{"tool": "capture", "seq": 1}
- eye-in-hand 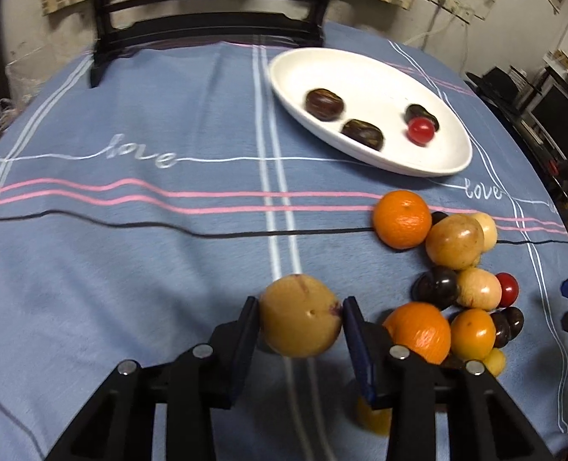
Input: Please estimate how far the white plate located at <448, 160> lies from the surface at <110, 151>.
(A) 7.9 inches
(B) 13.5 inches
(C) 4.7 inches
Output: B
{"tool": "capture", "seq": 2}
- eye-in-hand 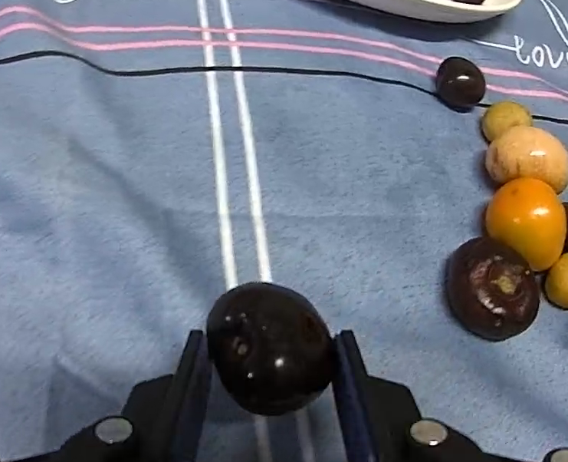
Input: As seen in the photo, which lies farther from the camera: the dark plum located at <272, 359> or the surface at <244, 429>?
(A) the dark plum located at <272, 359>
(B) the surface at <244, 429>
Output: B
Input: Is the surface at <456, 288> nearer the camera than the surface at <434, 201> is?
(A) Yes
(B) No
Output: A
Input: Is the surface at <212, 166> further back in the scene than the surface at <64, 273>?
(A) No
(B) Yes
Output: B
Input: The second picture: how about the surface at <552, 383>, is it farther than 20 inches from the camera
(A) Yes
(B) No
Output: B
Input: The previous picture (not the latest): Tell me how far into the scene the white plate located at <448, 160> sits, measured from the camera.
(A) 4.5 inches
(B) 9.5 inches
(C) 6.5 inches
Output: B
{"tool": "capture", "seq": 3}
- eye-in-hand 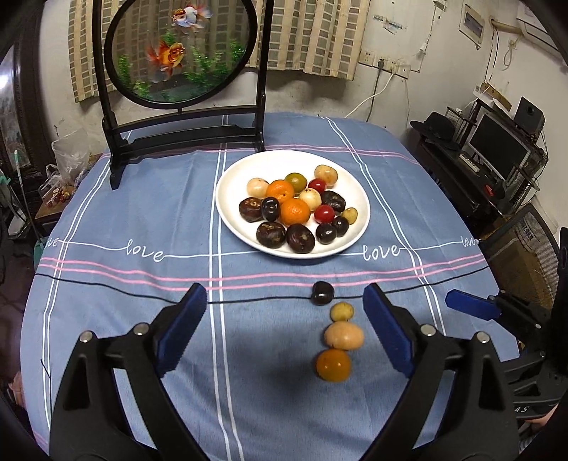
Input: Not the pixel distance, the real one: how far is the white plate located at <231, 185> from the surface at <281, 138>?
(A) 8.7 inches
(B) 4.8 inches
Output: A
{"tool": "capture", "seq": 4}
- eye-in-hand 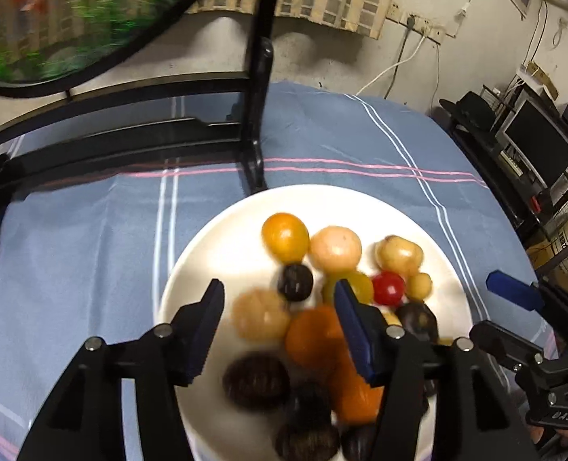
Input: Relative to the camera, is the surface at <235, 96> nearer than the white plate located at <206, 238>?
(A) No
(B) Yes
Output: A
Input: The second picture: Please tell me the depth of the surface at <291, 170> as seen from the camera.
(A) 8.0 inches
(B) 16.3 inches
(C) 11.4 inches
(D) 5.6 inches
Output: A
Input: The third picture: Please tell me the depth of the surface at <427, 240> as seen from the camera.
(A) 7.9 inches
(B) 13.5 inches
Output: B
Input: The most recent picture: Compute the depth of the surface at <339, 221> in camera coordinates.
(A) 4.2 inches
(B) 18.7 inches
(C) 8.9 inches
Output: C
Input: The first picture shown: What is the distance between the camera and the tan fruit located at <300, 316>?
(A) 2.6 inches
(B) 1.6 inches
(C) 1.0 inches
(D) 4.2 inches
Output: D
